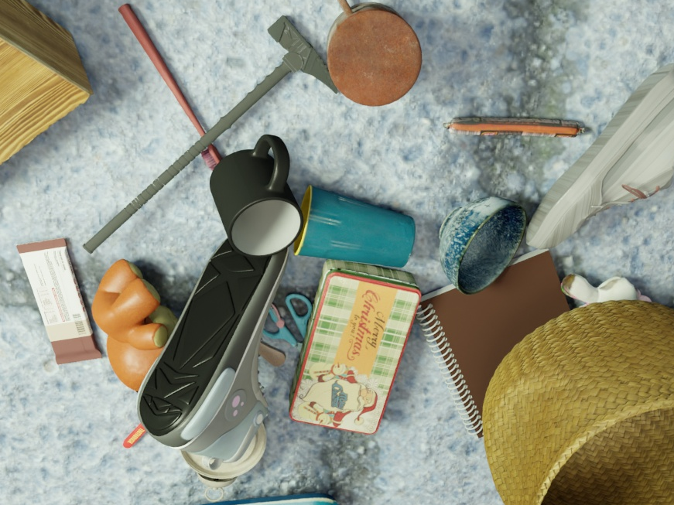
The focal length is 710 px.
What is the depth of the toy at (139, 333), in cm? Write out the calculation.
Edges: (121, 259), (136, 391)
Physical span parallel to the image plane ≈ 15.0 cm
Span in pixels = √((136 - 121)² + (391 - 259)²) = 133 px
Distance = focal length × physical span / span in pixels = 710 × 15.0 / 133 = 80.1 cm
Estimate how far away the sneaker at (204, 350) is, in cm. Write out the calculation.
Edges: (286, 249), (177, 449)
Physical span parallel to the image plane ≈ 25.3 cm
Span in pixels = √((286 - 177)² + (449 - 249)²) = 228 px
Distance = focal length × physical span / span in pixels = 710 × 25.3 / 228 = 78.8 cm
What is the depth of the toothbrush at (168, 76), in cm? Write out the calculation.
Edges: (123, 4), (216, 165)
Physical span parallel to the image plane ≈ 19.5 cm
Span in pixels = √((216 - 123)² + (165 - 4)²) = 186 px
Distance = focal length × physical span / span in pixels = 710 × 19.5 / 186 = 74.4 cm
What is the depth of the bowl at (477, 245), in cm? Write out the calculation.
Edges: (481, 198), (481, 290)
Physical span parallel to the image plane ≈ 10.1 cm
Span in pixels = 290 - 198 = 92 px
Distance = focal length × physical span / span in pixels = 710 × 10.1 / 92 = 77.9 cm
